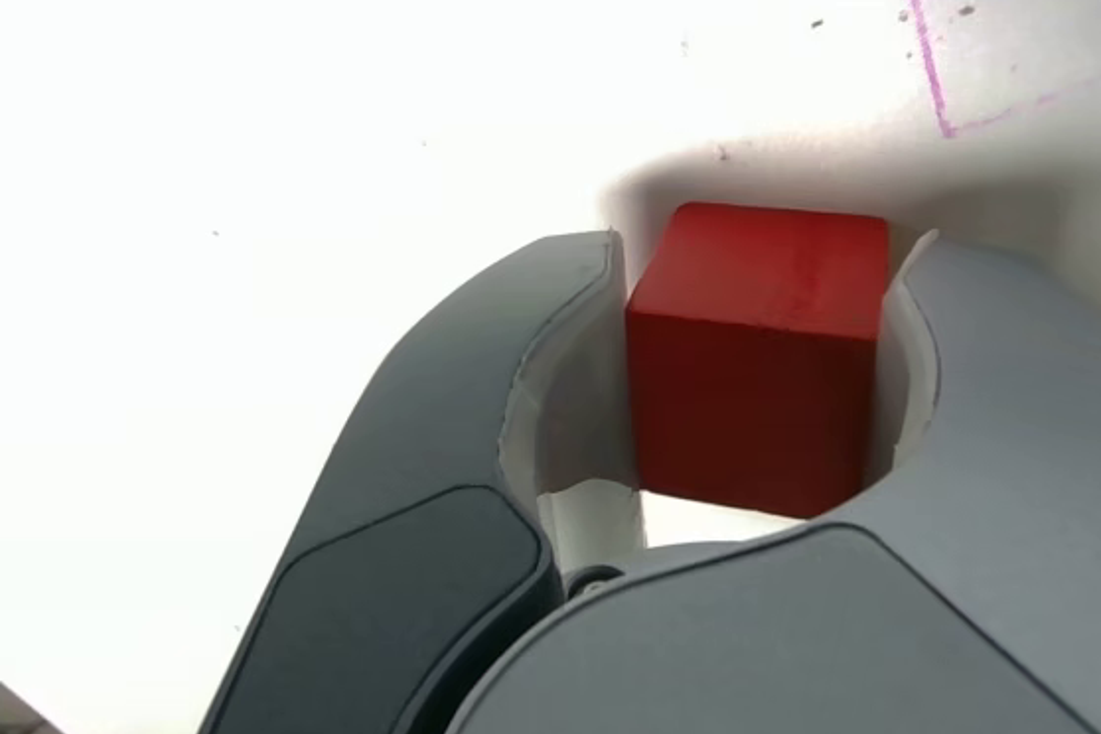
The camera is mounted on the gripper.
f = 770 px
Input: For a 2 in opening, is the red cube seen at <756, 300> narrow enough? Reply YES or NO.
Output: YES
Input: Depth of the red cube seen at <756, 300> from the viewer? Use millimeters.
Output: Its depth is about 117 mm.
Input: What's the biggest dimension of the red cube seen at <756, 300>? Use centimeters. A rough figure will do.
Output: Best guess, 5 cm.
